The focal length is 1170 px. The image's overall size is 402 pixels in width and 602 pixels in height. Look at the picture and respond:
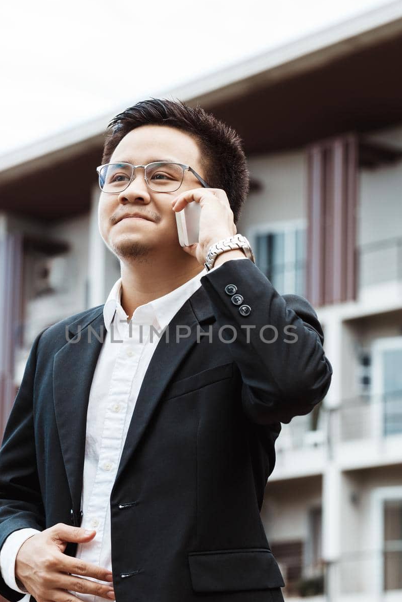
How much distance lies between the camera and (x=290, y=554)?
16734 mm

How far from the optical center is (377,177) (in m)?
17.0

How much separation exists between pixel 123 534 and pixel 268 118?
622 inches

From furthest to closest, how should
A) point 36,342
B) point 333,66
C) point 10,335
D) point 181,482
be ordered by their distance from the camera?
point 10,335, point 333,66, point 36,342, point 181,482

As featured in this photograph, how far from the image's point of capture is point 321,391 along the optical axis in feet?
5.79

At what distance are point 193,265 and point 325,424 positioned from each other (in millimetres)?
14462

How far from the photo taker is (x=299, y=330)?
1.76m

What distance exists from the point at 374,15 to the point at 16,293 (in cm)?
825

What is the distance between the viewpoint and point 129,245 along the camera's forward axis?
6.47 ft

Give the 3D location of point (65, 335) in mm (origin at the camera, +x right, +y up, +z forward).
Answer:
(-240, -62, 2071)

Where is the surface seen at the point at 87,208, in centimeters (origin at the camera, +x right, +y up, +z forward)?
(-196, 160, 2028)

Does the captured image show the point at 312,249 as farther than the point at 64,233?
No

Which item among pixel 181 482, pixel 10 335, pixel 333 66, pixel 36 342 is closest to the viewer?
pixel 181 482

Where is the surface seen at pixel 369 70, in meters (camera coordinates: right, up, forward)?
(2.27, 3.11, 15.98)

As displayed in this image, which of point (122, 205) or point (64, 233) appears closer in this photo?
point (122, 205)

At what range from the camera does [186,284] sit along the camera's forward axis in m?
2.00

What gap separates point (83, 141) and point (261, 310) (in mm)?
16927

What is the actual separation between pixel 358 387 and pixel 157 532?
15.1 meters

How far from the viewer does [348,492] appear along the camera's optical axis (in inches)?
629

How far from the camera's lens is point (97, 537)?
1782 millimetres

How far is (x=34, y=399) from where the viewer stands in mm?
2048

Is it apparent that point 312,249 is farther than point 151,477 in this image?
Yes

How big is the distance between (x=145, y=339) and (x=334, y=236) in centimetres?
1456
